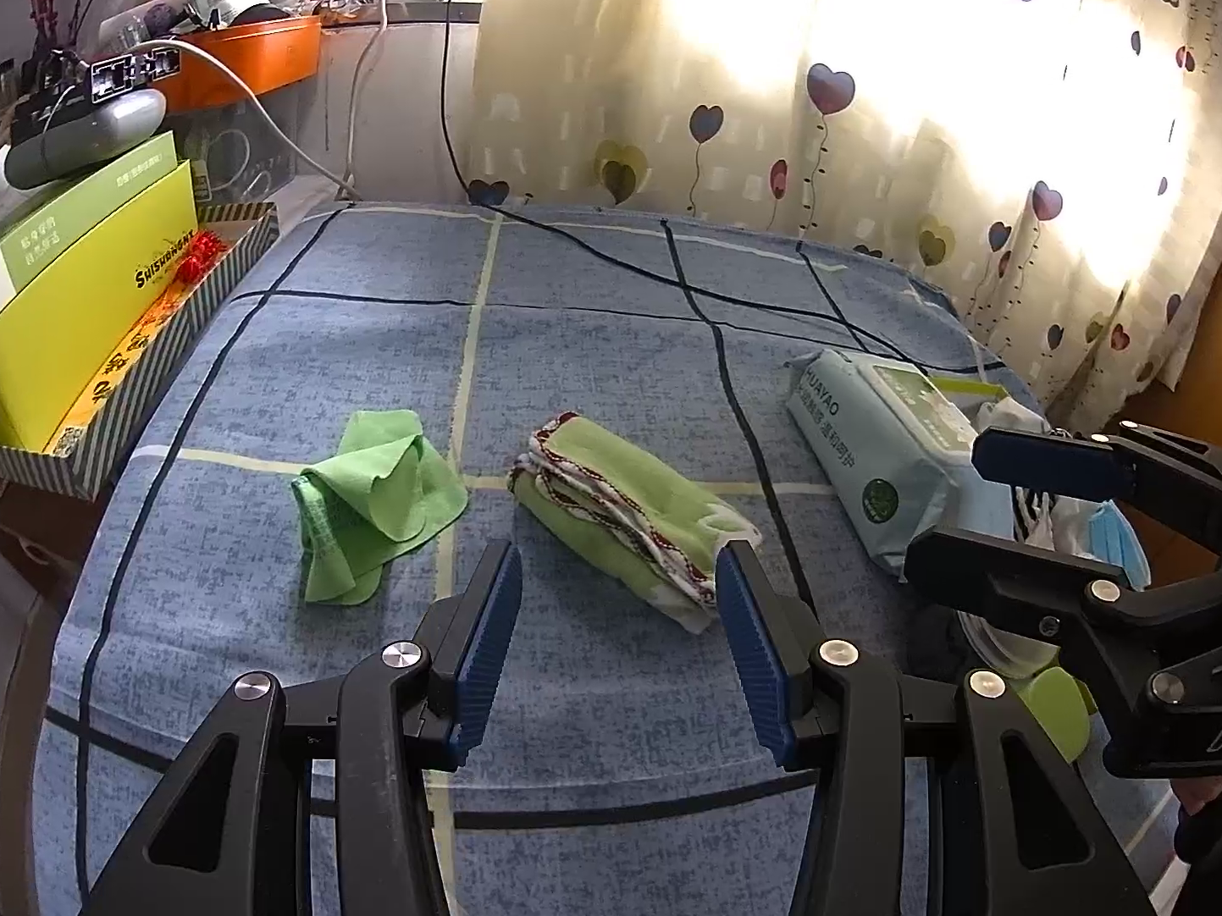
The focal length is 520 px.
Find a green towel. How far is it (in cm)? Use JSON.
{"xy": [638, 520], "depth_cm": 20.8}
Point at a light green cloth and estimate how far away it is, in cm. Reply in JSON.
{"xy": [374, 501], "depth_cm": 20.2}
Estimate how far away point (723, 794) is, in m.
0.159
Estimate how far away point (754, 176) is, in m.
0.539
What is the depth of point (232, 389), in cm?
24.5
